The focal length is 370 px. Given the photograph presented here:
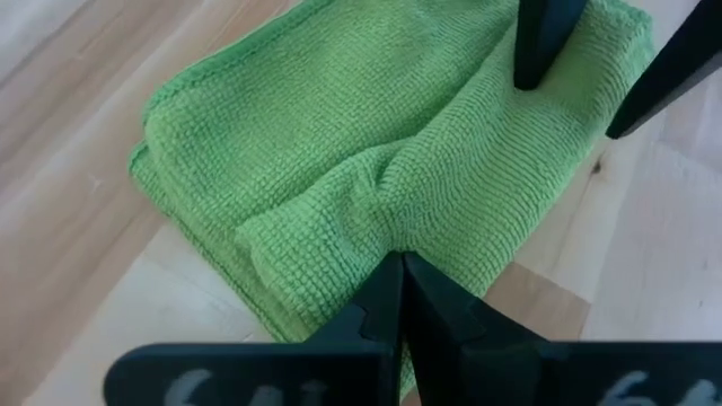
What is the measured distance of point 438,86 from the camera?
131mm

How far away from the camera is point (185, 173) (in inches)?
4.43

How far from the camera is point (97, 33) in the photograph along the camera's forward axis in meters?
0.126

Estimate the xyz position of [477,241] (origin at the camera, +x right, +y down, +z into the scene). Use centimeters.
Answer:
(3.4, 1.1, 11.1)

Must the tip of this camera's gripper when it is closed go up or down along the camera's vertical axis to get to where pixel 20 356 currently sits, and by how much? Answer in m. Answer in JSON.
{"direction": "down", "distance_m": 0.022}

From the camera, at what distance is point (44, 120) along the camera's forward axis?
0.116 metres

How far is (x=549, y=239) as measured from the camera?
119mm

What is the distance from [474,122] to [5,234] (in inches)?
5.74

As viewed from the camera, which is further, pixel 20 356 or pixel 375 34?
pixel 375 34

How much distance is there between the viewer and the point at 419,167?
0.111 meters

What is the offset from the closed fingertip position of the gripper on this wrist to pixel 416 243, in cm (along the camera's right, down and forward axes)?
(0.6, -0.8, 0.1)

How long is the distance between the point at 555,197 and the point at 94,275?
0.142 m

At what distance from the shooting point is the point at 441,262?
110 millimetres

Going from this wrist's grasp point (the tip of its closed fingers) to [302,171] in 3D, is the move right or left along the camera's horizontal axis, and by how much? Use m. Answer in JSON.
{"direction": "left", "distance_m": 0.030}

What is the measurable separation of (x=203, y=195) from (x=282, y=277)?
1.51 inches

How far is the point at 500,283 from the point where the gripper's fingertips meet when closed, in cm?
3.4

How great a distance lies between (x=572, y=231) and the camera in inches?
4.73

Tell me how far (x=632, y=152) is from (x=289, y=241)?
0.125 meters

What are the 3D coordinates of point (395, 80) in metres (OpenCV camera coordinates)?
(0.011, -0.045, 0.130)

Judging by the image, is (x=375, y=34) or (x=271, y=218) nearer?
(x=271, y=218)

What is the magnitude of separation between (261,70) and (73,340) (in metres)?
0.100

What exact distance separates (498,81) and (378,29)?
0.157 ft

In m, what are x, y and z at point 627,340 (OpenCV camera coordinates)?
(0.082, 0.041, 0.112)

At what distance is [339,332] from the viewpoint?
6.2 cm
